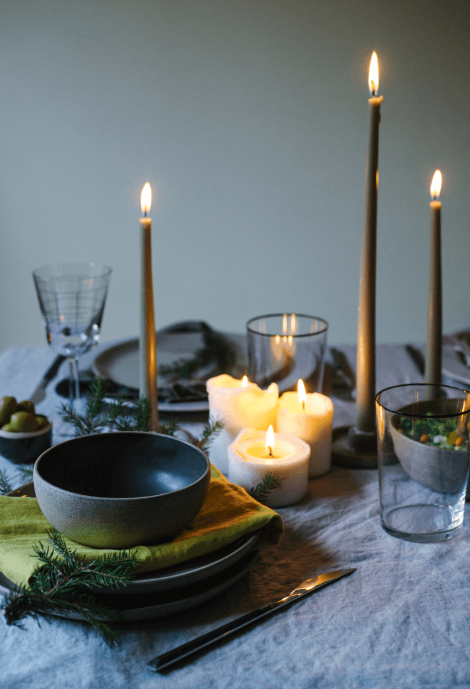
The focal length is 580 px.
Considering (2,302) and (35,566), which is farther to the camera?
(2,302)

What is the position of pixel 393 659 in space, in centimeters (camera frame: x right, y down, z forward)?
(10, 19, 35)

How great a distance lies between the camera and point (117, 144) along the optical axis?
179 centimetres

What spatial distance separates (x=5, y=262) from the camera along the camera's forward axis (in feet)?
6.26

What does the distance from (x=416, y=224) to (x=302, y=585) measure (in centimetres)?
154

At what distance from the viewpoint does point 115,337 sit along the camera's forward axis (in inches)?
76.6

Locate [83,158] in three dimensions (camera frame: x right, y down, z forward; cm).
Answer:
(-47, -58, 182)

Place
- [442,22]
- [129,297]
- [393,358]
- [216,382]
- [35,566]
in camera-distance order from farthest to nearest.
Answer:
[129,297] → [442,22] → [393,358] → [216,382] → [35,566]

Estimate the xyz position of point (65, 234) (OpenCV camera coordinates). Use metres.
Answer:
(-0.55, -0.36, 1.88)

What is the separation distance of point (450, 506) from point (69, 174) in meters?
1.66

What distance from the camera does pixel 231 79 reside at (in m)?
1.70

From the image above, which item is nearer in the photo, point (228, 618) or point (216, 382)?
point (228, 618)

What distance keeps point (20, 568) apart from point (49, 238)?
1.66m

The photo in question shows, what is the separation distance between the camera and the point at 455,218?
1.74m

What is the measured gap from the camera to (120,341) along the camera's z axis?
0.98 meters

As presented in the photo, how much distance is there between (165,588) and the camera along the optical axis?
0.37 meters

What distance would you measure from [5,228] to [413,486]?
1720mm

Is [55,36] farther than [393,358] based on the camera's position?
Yes

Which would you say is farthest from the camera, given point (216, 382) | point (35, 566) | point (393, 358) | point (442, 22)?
point (442, 22)

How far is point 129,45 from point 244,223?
0.61 metres

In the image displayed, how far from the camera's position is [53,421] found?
77 cm

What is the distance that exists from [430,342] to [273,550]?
31 cm

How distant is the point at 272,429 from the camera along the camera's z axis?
56 cm
